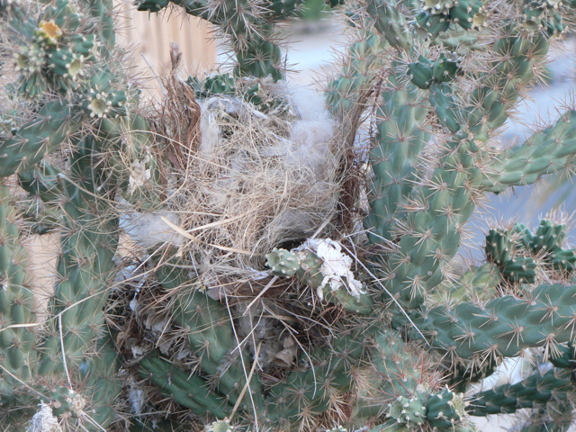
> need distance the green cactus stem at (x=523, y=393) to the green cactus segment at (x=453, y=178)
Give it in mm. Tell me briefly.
They're about 168 mm apart.
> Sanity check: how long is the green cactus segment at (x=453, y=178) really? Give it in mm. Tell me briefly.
Approximately 161 mm.
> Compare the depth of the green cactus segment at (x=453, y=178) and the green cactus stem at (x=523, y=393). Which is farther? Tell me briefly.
I'd go with the green cactus stem.
